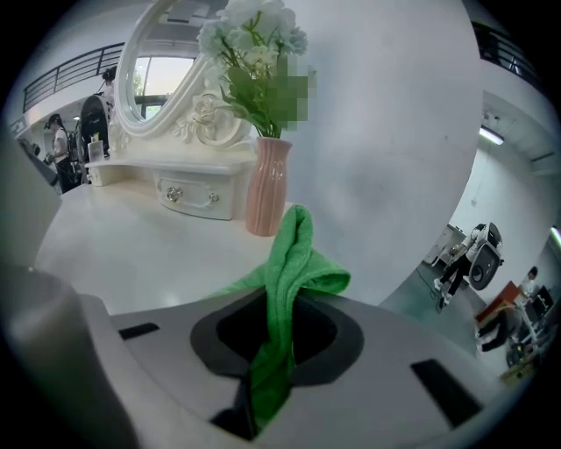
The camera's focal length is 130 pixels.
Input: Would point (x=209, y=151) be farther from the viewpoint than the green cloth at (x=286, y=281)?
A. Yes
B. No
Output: A. Yes
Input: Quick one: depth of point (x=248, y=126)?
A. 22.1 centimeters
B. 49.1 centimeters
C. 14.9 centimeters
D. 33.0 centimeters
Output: A. 22.1 centimeters
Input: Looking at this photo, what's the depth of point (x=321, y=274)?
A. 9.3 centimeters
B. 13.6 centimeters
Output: A. 9.3 centimeters
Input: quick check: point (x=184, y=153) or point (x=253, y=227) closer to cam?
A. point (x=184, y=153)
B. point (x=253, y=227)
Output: B. point (x=253, y=227)
